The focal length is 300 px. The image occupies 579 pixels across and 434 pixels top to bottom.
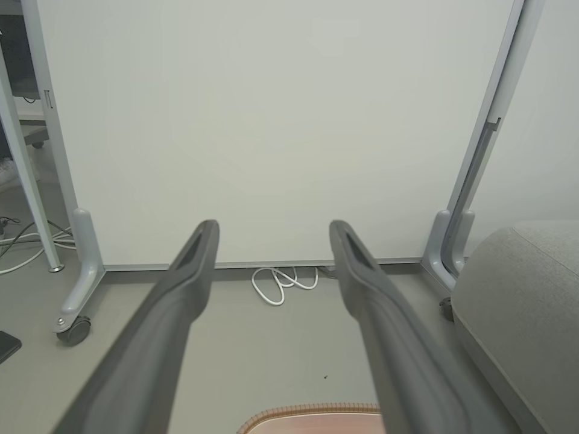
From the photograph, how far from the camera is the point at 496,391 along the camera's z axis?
1.820ft

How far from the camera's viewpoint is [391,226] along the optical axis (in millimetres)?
836

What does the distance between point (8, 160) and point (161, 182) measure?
3.747ft

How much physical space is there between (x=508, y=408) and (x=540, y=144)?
65.5cm

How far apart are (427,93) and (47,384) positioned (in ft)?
3.292

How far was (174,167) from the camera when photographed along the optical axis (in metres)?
0.666

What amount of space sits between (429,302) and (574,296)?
44.4 cm

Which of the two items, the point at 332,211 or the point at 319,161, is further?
the point at 332,211

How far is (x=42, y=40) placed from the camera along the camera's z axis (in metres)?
0.513

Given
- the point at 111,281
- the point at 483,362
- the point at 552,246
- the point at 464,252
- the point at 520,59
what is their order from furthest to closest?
the point at 464,252 > the point at 111,281 > the point at 520,59 > the point at 483,362 > the point at 552,246

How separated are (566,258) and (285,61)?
1.994 feet

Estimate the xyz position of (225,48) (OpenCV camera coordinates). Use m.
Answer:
(-0.126, -0.334, 0.567)

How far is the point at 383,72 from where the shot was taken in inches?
24.87

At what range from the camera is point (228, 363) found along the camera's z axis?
0.632 meters

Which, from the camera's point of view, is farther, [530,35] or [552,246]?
[530,35]

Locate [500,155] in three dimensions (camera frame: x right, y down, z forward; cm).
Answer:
(56.1, -16.3, 77.6)

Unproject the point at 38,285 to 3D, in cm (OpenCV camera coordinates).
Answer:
(-68.6, 18.9, 78.0)

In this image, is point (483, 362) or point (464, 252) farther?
point (464, 252)

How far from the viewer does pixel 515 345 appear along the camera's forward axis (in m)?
0.496

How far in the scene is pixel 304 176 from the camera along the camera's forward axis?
0.723 meters

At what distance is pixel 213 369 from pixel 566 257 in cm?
67.0

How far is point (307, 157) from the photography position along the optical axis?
70.1 centimetres

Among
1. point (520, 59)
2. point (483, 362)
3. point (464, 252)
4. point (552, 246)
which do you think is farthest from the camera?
point (464, 252)
